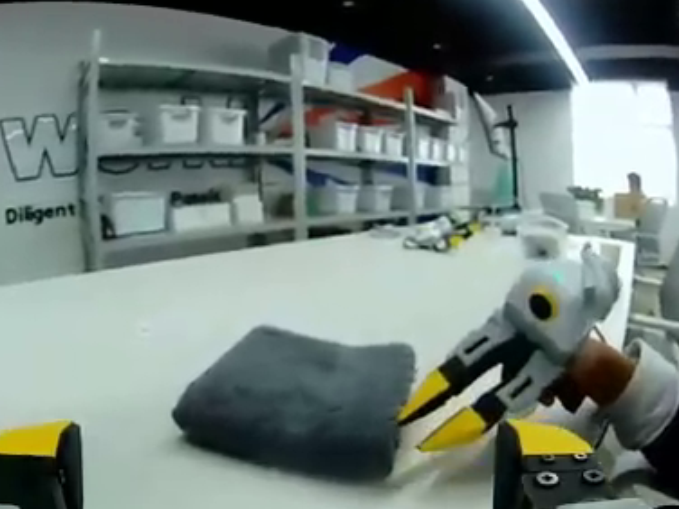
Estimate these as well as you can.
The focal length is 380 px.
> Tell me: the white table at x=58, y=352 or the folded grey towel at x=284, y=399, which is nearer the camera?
folded grey towel
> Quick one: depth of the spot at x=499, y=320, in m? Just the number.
0.31
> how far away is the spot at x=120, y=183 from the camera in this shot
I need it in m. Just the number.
2.54
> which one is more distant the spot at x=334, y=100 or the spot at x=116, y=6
spot at x=334, y=100
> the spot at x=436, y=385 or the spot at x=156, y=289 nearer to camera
spot at x=436, y=385
